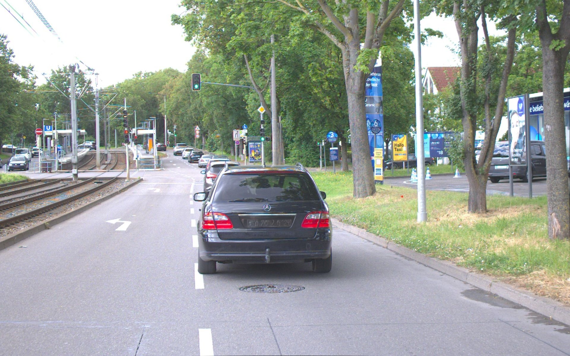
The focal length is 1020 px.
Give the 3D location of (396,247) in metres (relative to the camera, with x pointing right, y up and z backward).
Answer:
(1.95, -1.25, -17.46)

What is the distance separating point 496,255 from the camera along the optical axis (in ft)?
44.0

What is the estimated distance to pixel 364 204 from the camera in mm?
27855

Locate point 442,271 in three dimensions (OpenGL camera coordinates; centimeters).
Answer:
(222, -134, -1417)

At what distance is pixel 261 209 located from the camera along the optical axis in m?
12.4

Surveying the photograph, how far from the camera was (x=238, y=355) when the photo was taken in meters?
8.11

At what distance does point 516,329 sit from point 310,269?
381 cm

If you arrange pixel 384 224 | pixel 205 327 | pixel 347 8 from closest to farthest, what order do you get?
pixel 205 327 → pixel 384 224 → pixel 347 8

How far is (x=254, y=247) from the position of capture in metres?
12.2

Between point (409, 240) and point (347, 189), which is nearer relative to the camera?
point (409, 240)

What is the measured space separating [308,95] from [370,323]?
180 ft

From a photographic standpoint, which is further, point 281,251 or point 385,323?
point 281,251

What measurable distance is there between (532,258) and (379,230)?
7690 millimetres

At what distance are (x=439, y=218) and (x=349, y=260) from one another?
18.2 ft

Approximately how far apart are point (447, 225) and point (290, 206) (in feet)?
24.4

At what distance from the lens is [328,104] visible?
62.9m

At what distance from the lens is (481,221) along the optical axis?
1900cm

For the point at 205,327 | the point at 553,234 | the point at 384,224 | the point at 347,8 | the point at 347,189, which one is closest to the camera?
the point at 205,327

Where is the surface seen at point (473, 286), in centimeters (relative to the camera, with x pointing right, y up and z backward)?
(235, -137, -1254)

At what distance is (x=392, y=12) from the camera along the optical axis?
2990 centimetres

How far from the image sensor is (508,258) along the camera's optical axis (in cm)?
1291

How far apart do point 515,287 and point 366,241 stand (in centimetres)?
819

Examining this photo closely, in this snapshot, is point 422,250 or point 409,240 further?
point 409,240
